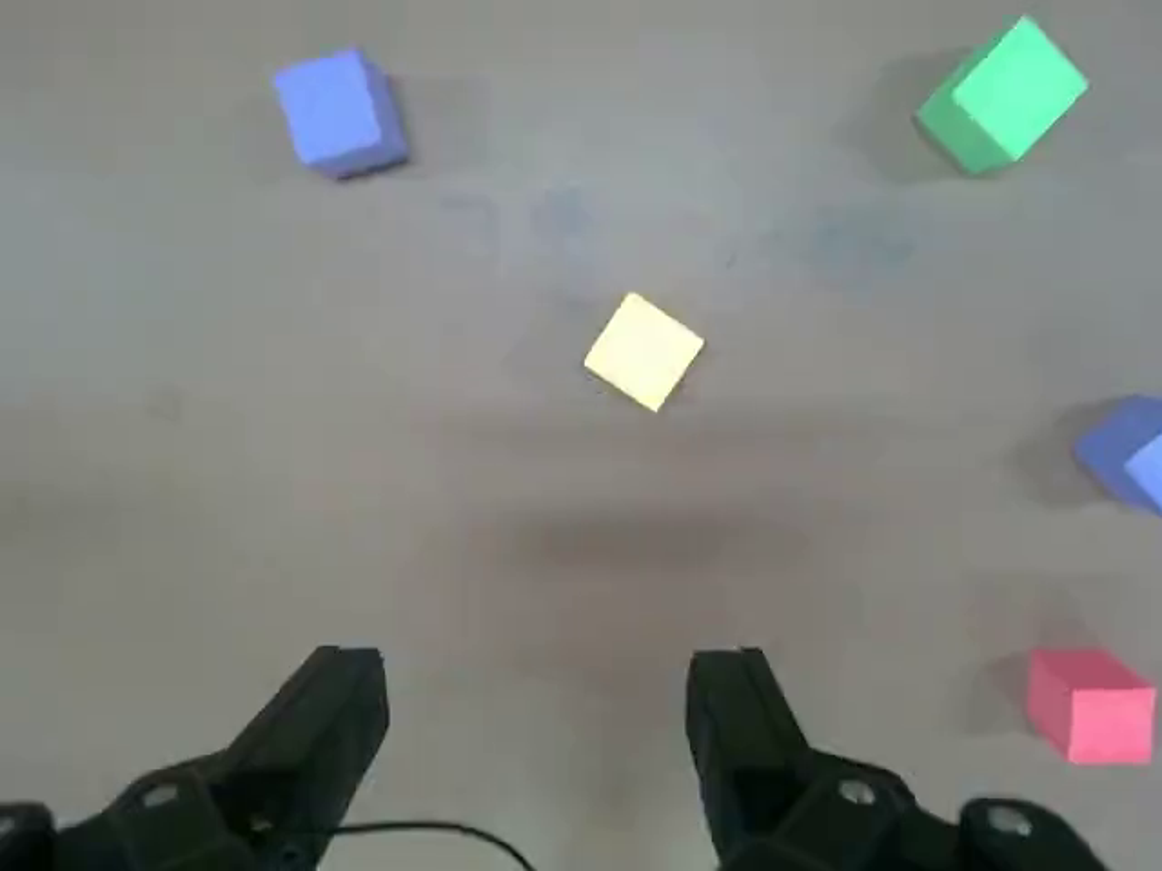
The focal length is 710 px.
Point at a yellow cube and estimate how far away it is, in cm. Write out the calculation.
Location: (645, 352)
Opposite edges: (605, 327), (683, 378)
Size in pixels = √((683 − 605)² + (378 − 327)²) = 93 px
Real size ≈ 6.4 cm
Distance = focal length × real size / size in pixels = 710 × 6.4 / 93 = 48.9 cm
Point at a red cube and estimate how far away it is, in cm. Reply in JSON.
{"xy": [1088, 701], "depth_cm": 51.7}
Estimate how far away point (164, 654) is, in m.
0.616
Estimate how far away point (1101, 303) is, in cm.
51.6
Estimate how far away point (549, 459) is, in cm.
56.2
